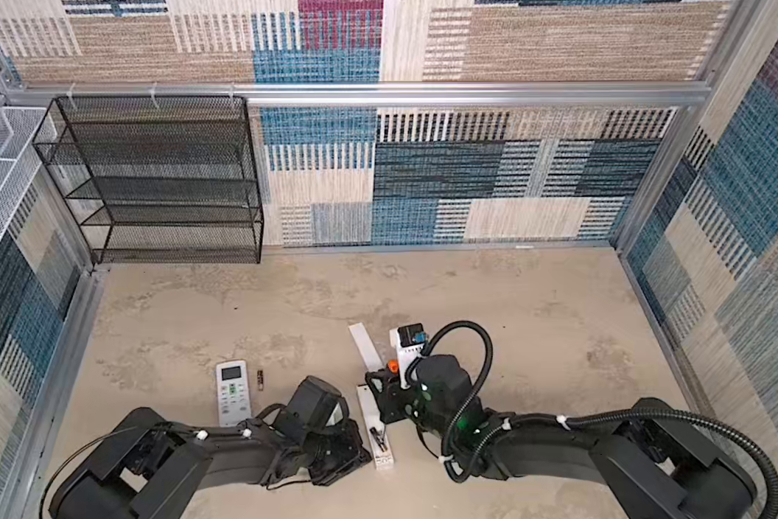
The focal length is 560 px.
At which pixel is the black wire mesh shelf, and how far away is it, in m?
(146, 179), 1.129 m
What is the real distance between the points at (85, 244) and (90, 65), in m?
0.425
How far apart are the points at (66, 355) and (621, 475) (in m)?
0.989
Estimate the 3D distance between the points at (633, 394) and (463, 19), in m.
0.717
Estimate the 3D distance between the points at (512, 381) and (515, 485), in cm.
20.1
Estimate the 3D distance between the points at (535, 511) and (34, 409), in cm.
89.8
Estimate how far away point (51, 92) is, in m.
0.934
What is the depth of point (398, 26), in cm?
90.9
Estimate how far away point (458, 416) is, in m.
0.724
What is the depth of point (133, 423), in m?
0.521
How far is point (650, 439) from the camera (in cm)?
54.5
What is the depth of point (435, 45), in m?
0.937
